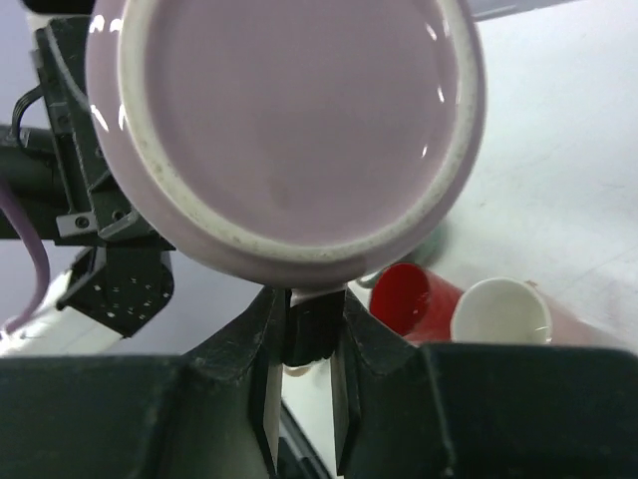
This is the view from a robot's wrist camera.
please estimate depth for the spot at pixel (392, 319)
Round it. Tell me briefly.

The spot at pixel (392, 319) lies at roughly 47 cm from the camera.

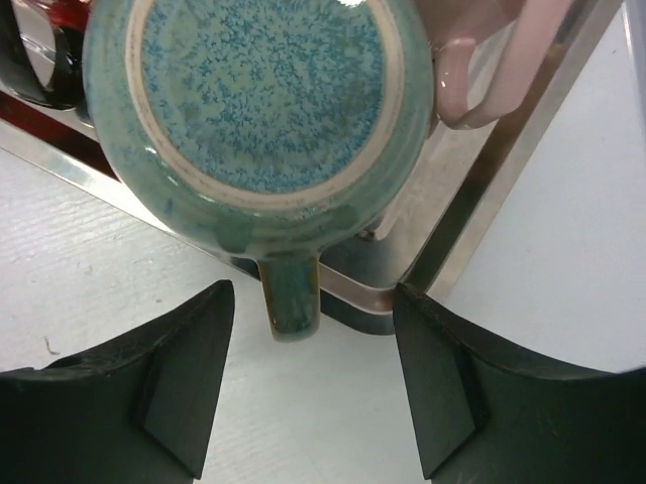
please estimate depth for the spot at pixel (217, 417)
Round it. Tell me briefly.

The spot at pixel (217, 417) lies at roughly 20 cm from the camera.

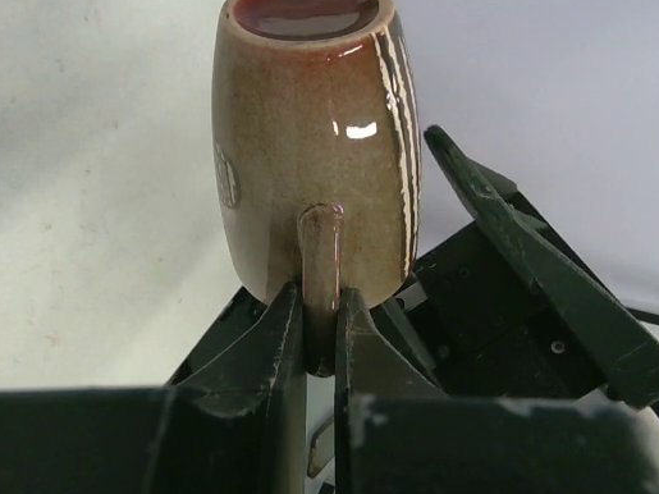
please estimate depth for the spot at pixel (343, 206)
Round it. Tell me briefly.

The spot at pixel (343, 206) lies at roughly 13 cm from the camera.

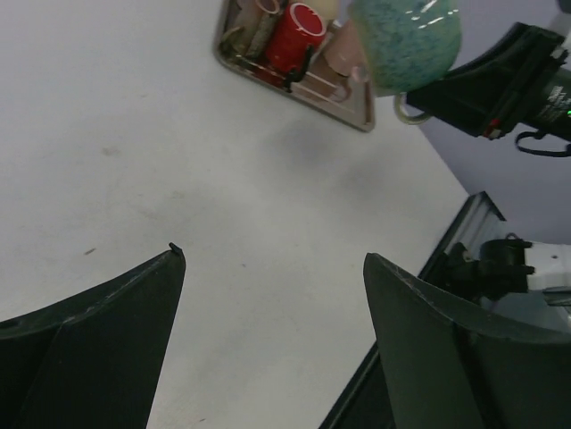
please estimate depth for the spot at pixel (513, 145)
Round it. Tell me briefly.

The spot at pixel (513, 145) lies at roughly 76 cm from the camera.

